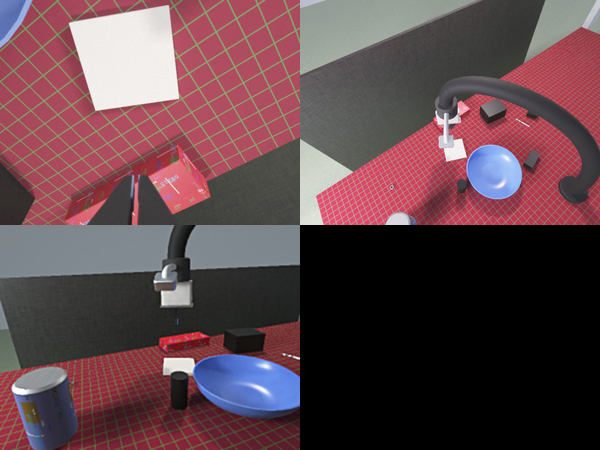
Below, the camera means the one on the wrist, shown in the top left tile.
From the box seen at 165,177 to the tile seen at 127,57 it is 132mm.
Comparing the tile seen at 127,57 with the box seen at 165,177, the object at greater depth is the box.
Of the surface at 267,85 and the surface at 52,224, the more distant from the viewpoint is the surface at 52,224.
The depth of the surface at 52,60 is 225mm.
